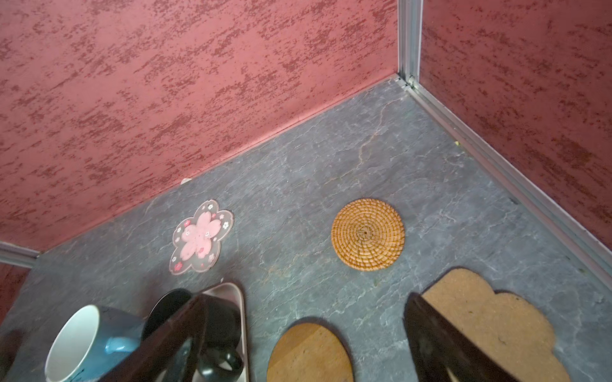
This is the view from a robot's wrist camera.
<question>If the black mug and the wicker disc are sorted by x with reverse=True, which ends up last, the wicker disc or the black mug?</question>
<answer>the black mug</answer>
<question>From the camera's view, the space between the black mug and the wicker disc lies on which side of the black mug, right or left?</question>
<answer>right</answer>
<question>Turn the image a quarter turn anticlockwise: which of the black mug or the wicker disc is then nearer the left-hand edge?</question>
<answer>the wicker disc</answer>
